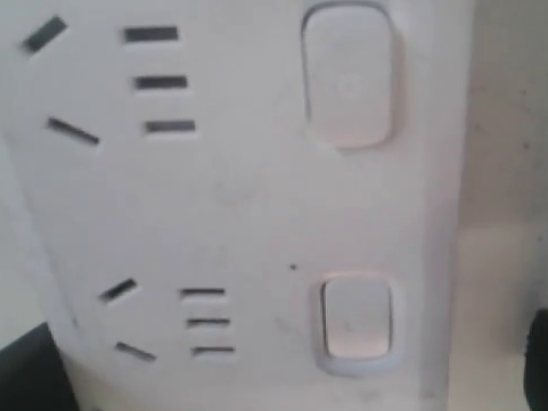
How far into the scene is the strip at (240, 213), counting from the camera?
About 0.083 m

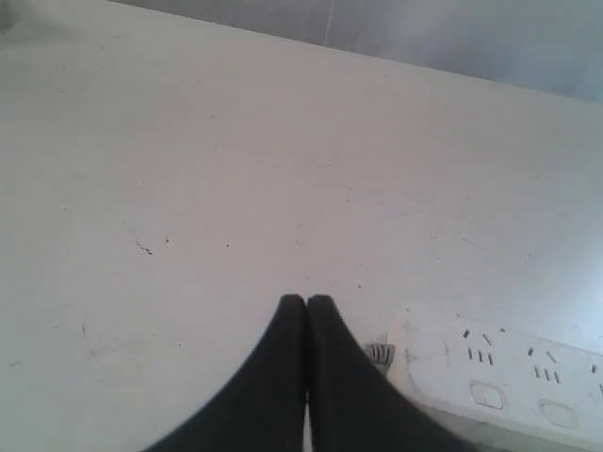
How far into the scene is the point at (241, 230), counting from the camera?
About 0.342 m

